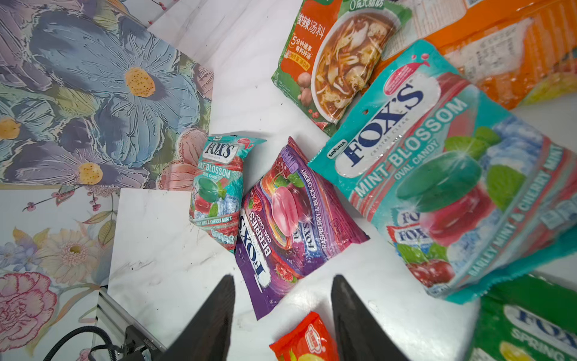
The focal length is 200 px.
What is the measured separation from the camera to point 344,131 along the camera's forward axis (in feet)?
0.629

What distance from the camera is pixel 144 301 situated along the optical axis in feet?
1.390

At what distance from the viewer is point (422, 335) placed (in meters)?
0.169

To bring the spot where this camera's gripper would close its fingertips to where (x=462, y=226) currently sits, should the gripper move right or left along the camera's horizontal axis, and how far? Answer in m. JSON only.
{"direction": "right", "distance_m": 0.124}

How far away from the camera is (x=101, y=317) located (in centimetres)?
53.8

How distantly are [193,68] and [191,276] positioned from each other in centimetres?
33.5

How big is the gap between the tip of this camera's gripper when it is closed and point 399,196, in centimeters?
11.7

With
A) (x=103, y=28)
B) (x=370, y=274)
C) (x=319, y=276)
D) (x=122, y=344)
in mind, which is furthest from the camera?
(x=122, y=344)

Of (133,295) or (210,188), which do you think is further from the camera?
(133,295)

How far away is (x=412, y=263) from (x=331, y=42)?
0.207m

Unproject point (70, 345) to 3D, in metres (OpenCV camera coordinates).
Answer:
(-0.542, 0.424, 0.521)

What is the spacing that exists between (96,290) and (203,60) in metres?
0.656

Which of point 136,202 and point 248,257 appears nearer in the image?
point 248,257

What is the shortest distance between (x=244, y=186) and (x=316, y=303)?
0.169 m

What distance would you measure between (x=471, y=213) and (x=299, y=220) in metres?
0.132

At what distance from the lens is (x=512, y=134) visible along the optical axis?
127mm

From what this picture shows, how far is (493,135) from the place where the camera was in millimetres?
131

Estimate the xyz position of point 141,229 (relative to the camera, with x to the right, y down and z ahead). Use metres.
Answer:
(-0.325, 0.127, 0.471)

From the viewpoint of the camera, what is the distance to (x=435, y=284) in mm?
148

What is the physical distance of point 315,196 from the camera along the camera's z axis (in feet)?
0.660

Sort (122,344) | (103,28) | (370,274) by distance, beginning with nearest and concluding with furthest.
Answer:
1. (370,274)
2. (103,28)
3. (122,344)

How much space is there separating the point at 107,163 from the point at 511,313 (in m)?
0.400

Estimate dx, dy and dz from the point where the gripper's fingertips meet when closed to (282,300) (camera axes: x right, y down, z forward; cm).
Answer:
(0.3, 9.7, 15.1)

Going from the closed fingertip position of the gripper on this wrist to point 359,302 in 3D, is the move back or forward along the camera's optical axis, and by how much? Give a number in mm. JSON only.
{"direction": "back", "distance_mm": 20}

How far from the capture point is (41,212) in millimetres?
489

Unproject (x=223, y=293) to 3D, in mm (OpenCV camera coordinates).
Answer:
(-23, 45, 80)
